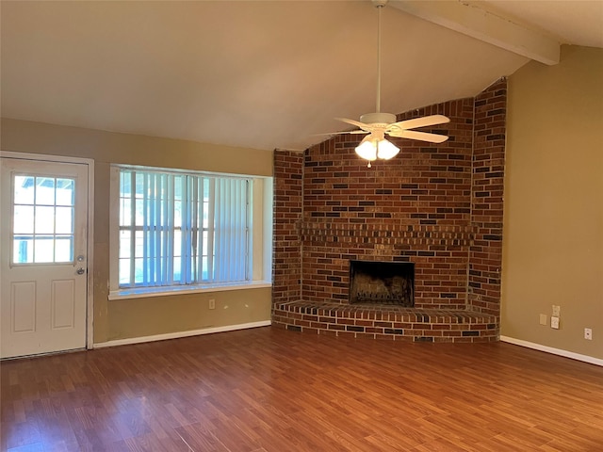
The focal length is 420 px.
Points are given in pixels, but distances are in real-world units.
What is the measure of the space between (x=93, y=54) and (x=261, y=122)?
1888mm

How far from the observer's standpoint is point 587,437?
8.63 ft

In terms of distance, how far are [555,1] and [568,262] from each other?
2.47 metres

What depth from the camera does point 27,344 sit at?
12.9ft

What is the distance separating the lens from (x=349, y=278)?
17.5ft

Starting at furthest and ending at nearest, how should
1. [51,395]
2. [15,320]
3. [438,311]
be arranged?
1. [438,311]
2. [15,320]
3. [51,395]

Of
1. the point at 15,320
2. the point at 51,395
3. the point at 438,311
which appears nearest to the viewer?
the point at 51,395

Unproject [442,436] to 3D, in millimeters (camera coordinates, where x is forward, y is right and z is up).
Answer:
(2611, 869, -1300)

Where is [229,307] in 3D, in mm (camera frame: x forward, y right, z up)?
(5102, -869, -983)

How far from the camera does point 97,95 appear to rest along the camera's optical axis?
3658 mm

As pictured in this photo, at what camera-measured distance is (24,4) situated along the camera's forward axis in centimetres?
263

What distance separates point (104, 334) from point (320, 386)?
2345 mm

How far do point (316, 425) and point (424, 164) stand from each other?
3.45 metres

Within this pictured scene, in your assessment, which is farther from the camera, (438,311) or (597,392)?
(438,311)

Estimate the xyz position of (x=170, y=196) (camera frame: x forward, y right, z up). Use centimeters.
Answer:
(486, -151, 34)

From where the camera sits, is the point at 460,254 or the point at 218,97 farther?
the point at 460,254

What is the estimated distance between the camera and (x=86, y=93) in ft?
11.8

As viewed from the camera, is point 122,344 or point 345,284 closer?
point 122,344

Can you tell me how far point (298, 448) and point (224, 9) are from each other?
2886mm

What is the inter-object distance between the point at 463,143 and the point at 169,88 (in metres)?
3.43

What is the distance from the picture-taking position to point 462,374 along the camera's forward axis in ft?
12.2

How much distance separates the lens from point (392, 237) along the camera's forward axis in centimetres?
516

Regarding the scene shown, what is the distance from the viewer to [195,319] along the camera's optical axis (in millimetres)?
4871
